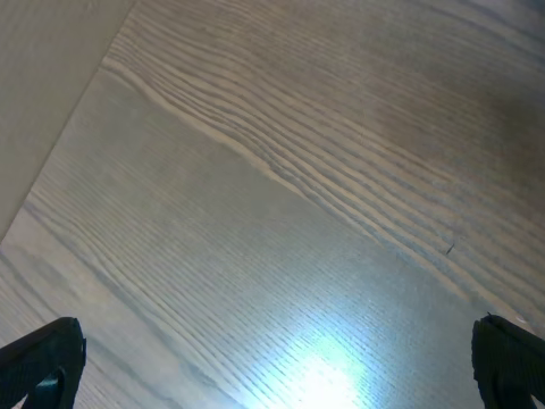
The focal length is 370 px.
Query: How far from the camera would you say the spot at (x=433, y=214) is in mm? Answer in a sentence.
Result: Its depth is about 297 mm.
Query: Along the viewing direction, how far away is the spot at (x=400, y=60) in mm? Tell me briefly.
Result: Close to 318 mm.
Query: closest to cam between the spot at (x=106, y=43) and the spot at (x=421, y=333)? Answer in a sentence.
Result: The spot at (x=421, y=333) is nearer.
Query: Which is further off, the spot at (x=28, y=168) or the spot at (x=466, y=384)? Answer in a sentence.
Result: The spot at (x=28, y=168) is the farther one.
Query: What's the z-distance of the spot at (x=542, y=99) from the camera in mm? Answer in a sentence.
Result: I'd estimate 277 mm.
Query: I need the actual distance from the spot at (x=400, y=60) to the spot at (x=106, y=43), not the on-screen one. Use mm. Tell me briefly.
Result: Around 327 mm.
